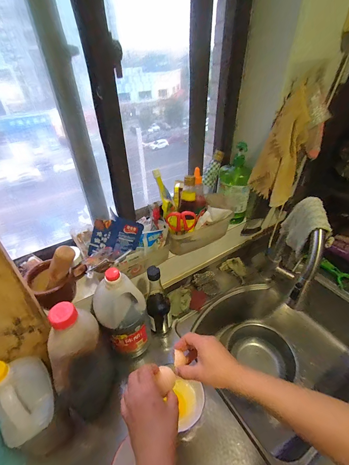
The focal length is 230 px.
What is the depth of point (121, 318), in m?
0.504
